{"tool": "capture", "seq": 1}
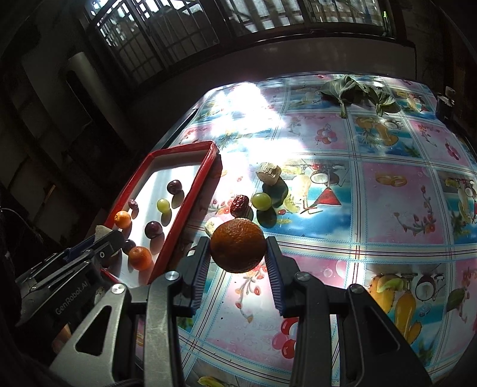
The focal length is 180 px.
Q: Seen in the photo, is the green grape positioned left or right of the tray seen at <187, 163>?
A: right
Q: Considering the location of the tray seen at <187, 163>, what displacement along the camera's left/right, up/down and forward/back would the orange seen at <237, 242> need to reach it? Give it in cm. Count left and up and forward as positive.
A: +10.1, +9.5, +26.6
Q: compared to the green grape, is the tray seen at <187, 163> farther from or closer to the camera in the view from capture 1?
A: farther
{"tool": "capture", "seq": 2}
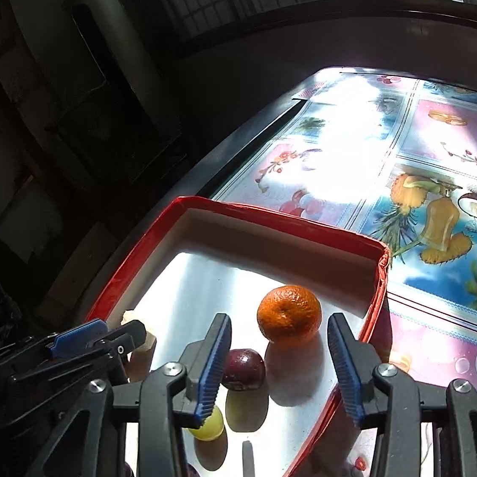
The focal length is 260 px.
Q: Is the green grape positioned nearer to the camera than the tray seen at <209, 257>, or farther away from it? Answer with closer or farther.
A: closer
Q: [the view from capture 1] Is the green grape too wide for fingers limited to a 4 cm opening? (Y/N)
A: N
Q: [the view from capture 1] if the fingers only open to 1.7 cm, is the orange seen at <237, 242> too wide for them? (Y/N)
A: Y
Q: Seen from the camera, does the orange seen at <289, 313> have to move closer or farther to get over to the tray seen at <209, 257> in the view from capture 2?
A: farther
